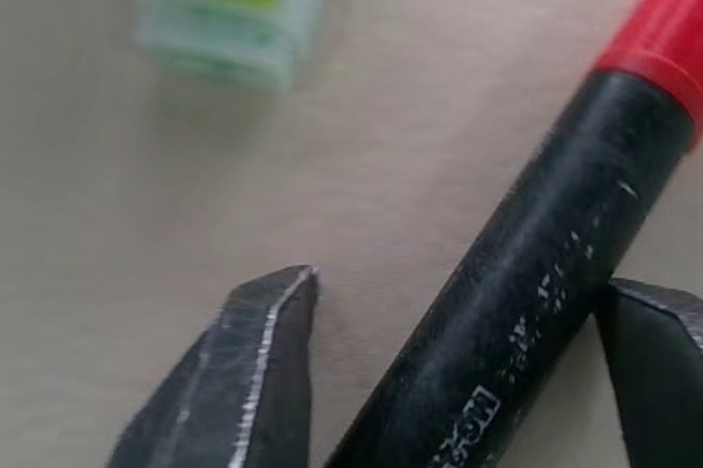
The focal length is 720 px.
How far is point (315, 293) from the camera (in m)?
0.103
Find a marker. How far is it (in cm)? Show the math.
Pixel: (412, 463)
Endpoints: (483, 230), (594, 301)
Size in pixels = √((594 - 483)² + (301 - 230)²) = 132 px
Real size ≈ 1.7 cm
Distance = focal length × real size / size in pixels = 720 × 1.7 / 132 = 9.3 cm
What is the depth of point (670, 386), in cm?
7.7
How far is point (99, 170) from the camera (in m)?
0.105
